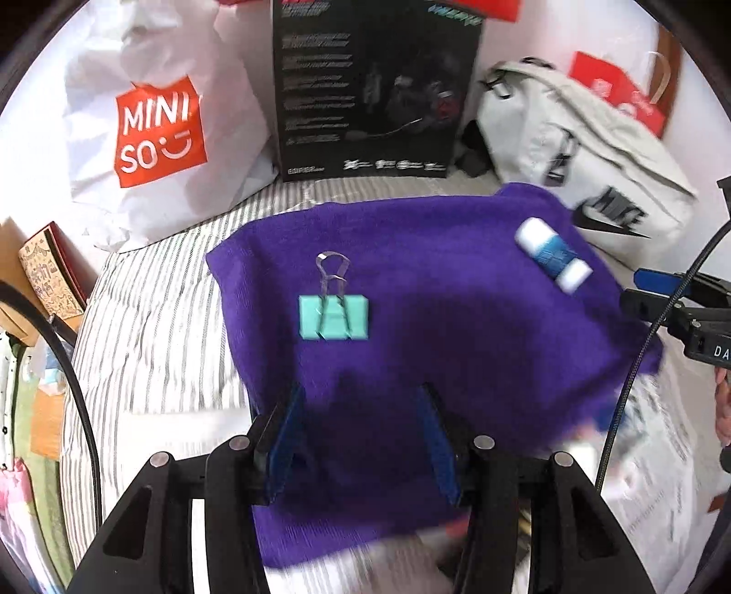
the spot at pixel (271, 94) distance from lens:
20.4 centimeters
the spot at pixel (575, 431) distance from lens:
15.1 centimeters
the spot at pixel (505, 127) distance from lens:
25.8 centimeters
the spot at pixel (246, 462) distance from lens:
6.8 centimeters
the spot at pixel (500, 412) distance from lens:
15.8 centimeters
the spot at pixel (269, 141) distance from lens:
25.3 centimeters
